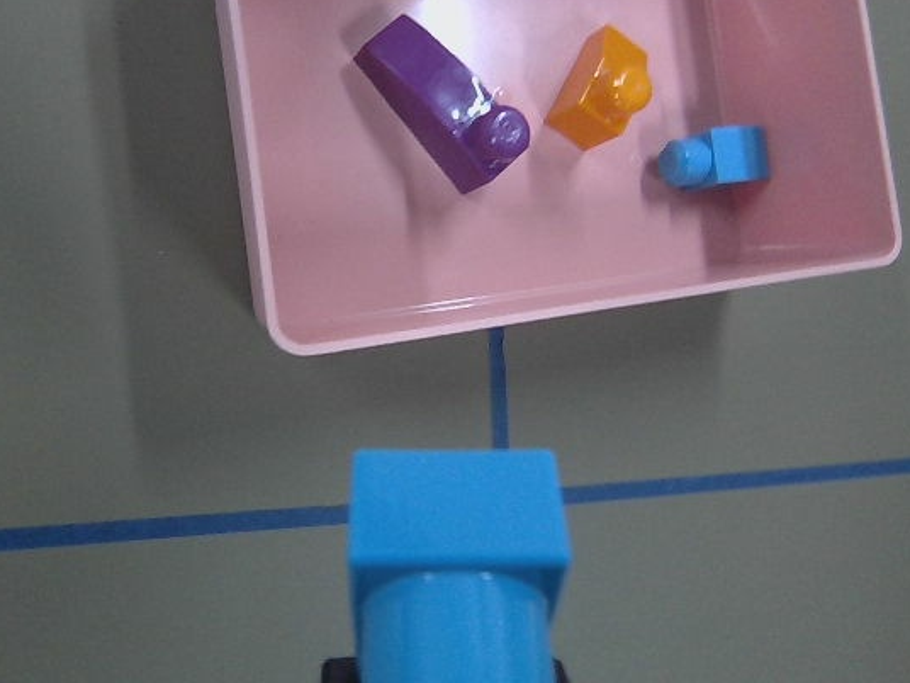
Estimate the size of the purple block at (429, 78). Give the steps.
Actual span ≈ 9.6 cm
Edge pixels: (387, 26), (504, 169)
Span in the image = √((504 − 387)² + (169 − 26)²) = 185 px
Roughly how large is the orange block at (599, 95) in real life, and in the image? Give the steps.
Actual span ≈ 6.3 cm
Edge pixels: (570, 138), (636, 45)
Span in the image = √((636 − 570)² + (138 − 45)²) = 114 px
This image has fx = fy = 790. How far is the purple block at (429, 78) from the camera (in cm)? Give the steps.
Distance from the camera = focal length × actual span ÷ span in the image = 790 × 9.6 ÷ 185 = 41.0 cm
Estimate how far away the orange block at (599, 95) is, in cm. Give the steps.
Distance from the camera = focal length × actual span ÷ span in the image = 790 × 6.3 ÷ 114 = 43.7 cm
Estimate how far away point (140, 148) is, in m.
0.390
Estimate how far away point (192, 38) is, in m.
0.402
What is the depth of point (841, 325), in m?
0.511
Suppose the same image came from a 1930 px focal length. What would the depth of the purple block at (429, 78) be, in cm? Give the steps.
Distance from the camera = focal length × actual span ÷ span in the image = 1930 × 9.6 ÷ 185 = 100.2 cm
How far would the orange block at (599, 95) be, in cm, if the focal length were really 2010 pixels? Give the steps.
Distance from the camera = focal length × actual span ÷ span in the image = 2010 × 6.3 ÷ 114 = 111.1 cm
